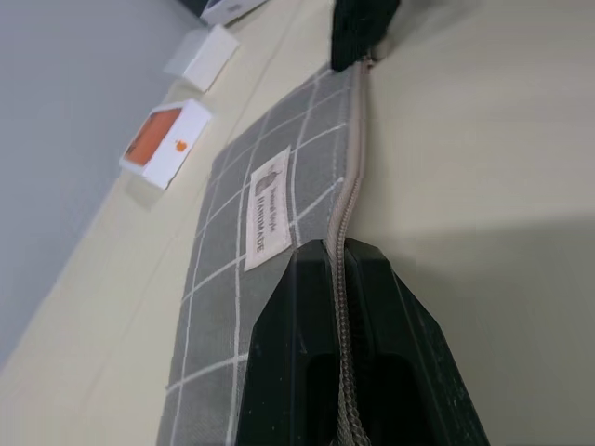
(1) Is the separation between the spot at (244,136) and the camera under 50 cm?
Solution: Yes.
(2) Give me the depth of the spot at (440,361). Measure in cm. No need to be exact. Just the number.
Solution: 6
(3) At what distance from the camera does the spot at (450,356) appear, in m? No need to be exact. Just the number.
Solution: 0.06
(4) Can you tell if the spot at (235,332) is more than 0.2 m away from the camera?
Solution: No.
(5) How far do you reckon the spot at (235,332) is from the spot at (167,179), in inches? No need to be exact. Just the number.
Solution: 10
